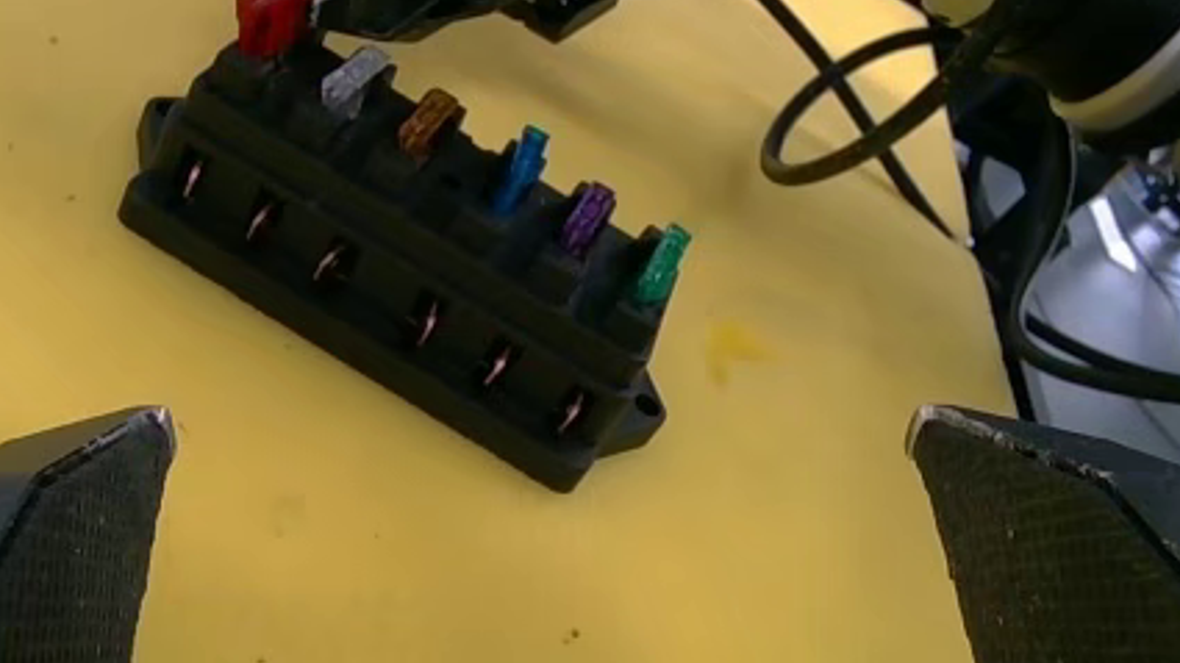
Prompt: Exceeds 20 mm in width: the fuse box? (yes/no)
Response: Yes.

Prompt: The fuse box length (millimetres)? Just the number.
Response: 92

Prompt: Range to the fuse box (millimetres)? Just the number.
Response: 187

